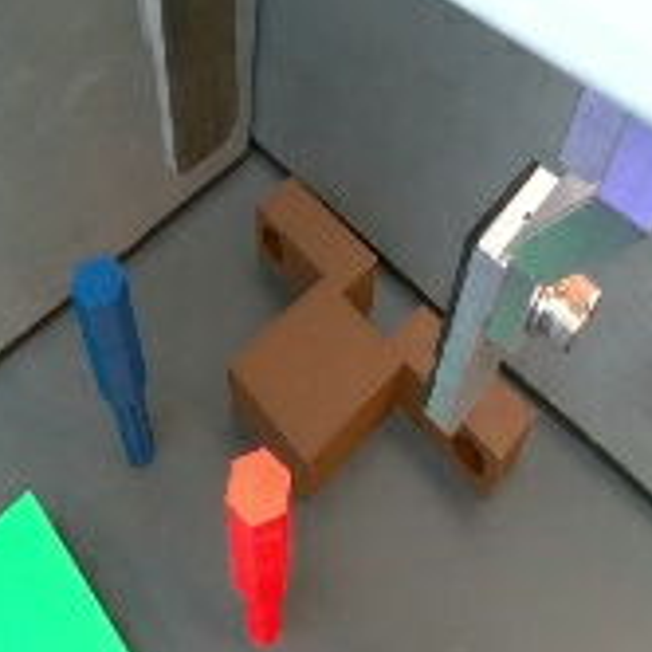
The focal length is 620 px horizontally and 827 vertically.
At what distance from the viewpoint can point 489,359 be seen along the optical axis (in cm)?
13.3

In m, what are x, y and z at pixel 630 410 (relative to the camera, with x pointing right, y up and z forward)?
(0.156, -0.033, 0.328)

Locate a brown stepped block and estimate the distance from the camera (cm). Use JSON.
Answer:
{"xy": [331, 359], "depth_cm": 31.8}

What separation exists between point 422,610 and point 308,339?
4.53 inches

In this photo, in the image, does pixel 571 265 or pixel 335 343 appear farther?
pixel 335 343

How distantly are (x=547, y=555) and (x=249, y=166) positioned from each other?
0.872 ft

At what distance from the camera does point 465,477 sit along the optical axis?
1.059 feet

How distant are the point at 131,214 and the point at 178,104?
0.756 feet

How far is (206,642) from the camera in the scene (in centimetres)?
27.2

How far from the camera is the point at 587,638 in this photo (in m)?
0.29

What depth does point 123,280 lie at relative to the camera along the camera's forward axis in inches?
9.55

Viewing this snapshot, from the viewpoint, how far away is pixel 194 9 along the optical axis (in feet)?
0.52

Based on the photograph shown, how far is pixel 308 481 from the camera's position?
0.977 ft

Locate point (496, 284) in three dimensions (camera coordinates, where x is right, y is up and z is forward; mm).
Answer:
(31, 5, 115)

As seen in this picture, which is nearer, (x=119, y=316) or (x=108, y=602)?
(x=119, y=316)

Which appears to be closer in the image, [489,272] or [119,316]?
[489,272]

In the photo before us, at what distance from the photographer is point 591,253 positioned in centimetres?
10.5

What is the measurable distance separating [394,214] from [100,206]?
182 mm
